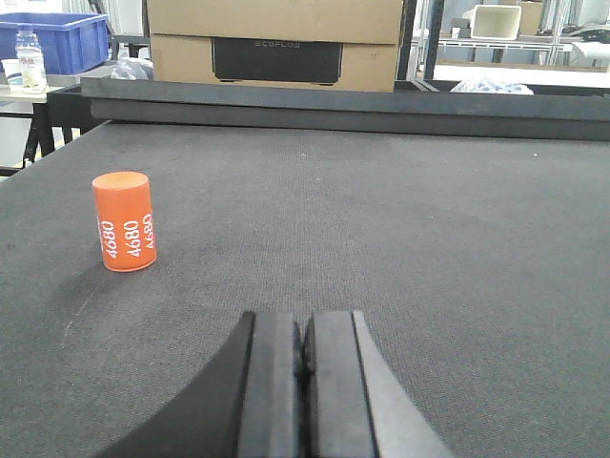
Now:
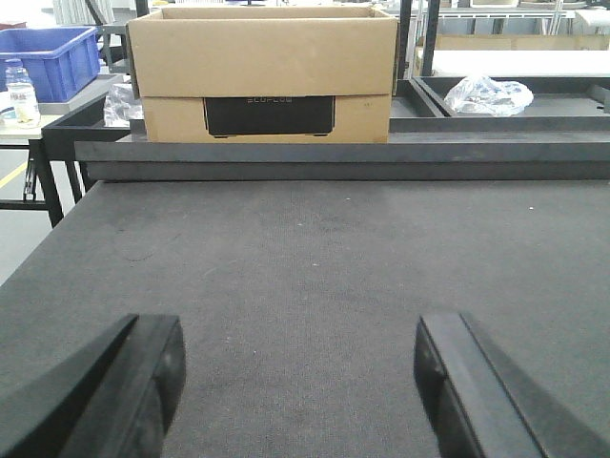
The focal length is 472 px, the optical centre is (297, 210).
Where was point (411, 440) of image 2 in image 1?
[416, 290]
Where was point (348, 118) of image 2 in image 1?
[354, 69]
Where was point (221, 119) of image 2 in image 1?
[228, 62]
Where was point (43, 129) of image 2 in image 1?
[48, 93]
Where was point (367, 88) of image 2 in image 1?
[374, 36]
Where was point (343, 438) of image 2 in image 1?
[346, 286]
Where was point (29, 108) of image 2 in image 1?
[36, 73]
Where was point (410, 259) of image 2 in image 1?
[414, 180]
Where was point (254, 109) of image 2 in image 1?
[261, 53]
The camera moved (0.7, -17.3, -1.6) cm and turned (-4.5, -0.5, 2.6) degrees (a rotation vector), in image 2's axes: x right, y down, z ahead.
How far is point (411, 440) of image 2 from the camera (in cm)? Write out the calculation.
Match in image 1: (416, 290)
Lens distortion: small
Without the rotation = (416, 290) rotated by (4.5, 0.5, -2.6) degrees = (422, 247)
Shift in y = 247 - 440 = -193 px
Pixels from centre = 247 - 210 = 37 px
Depth = (focal length * move down - pixels from centre * move ahead) / shift = (472 * (-17.3) - 37 * (-1.6)) / (-193) = (-8165.6 - (-59.2)) / (-193) = -8106.4 / (-193) = 42.0 cm
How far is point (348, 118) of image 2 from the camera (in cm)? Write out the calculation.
Match in image 1: (354, 69)
Lens distortion: small
Without the rotation = (354, 69) rotated by (4.5, 0.5, -2.6) degrees = (352, 25)
Shift in y = 25 - 118 = -93 px
Pixels from centre = 25 - 210 = -185 px
Depth = (focal length * move down - pixels from centre * move ahead) / shift = (472 * (-17.3) - (-185) * (-1.6)) / (-93) = (-8165.6 - 296) / (-93) = -8461.6 / (-93) = 91.0 cm
